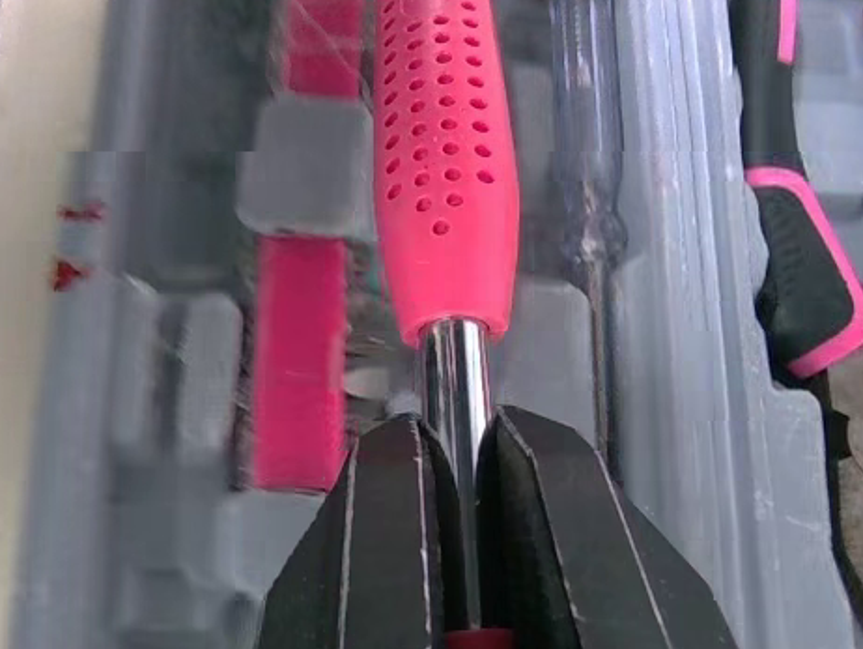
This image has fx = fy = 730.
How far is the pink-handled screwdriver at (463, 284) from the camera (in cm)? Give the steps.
Real size ≈ 1.8 cm
Opposite edges: (389, 288), (512, 282)
Size in pixels = sqrt((512 - 389)^2 + (288 - 282)^2) = 123 px
Distance = focal length * real size / size in pixels = 730 * 1.8 / 123 = 10.7 cm
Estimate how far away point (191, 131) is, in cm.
15.3
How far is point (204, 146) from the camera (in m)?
0.152
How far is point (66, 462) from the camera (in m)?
0.130
